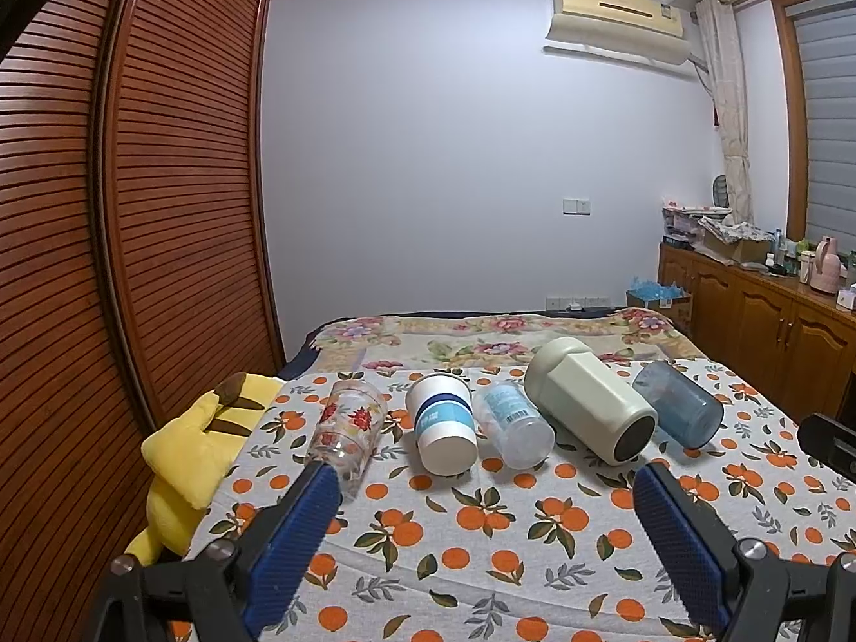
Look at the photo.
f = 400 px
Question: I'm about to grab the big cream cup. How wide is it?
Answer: 7.5 cm.

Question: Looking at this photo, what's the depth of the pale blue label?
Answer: 37.7 cm.

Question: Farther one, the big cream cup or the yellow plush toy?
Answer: The yellow plush toy.

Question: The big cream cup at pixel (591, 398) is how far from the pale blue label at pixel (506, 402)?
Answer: 8.1 cm.

